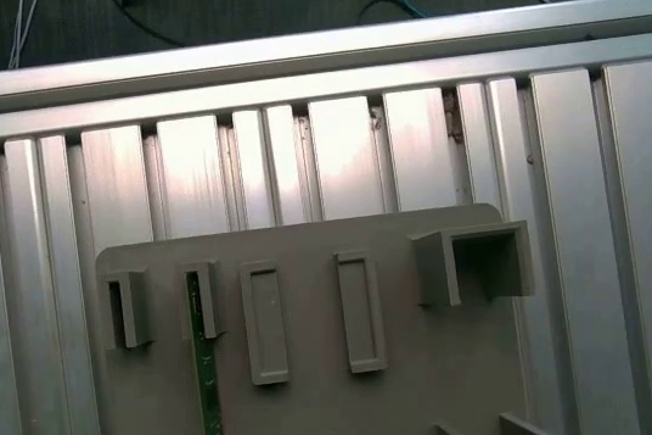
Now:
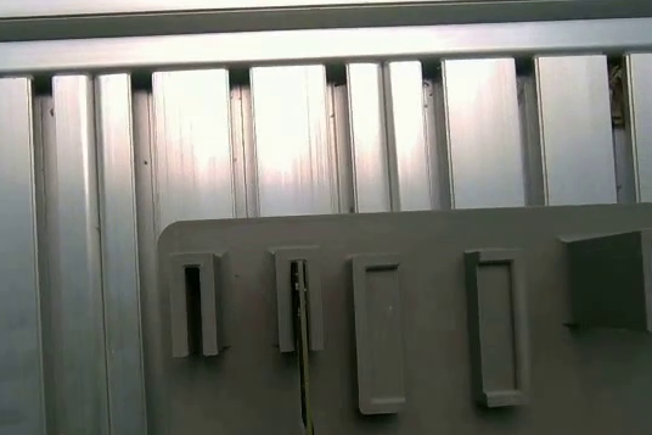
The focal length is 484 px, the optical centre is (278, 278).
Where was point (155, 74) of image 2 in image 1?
[83, 134]
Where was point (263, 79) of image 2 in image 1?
[167, 130]
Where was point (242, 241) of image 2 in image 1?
[158, 258]
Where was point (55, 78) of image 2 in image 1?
[6, 143]
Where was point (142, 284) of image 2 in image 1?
[85, 297]
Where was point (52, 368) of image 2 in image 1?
[21, 367]
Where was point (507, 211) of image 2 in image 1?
[360, 219]
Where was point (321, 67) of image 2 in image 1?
[212, 117]
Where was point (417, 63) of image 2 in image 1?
[289, 107]
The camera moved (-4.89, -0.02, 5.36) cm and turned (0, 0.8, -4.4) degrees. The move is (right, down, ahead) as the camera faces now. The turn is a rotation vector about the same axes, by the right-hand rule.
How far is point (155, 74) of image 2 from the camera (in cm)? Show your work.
Same point in image 1: (83, 134)
Lens distortion: small
With the camera's turn undone = (83, 134) rotated by (0, -0.8, 4.4) degrees = (87, 118)
Parallax in x = 87 - 155 = -68 px
Pixels from centre = 87 - 278 = -191 px
Depth = (focal length · move right - pixels from centre · move ahead) / parallax = (484 · (-4.89) - (-191) · 5.36) / (-68) = (-2366.76 - (-1023.76)) / (-68) = -1343 / (-68) = 19.8 cm
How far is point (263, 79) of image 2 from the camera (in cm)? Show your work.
Same point in image 1: (167, 130)
Lens distortion: small
With the camera's turn undone = (167, 130) rotated by (0, -0.8, 4.4) degrees = (172, 121)
Parallax in x = 172 - 263 = -91 px
Pixels from centre = 172 - 278 = -106 px
Depth = (focal length · move right - pixels from centre · move ahead) / parallax = (484 · (-4.89) - (-106) · 5.36) / (-91) = (-2366.76 - (-568.16)) / (-91) = -1798.6 / (-91) = 19.8 cm
